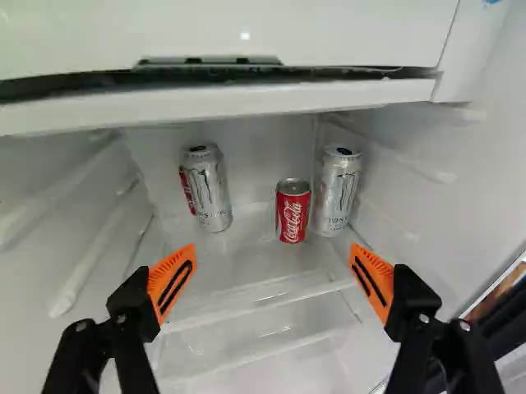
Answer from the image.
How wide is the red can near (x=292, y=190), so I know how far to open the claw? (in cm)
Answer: 5.1 cm
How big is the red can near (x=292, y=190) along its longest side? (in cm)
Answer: 11.2 cm
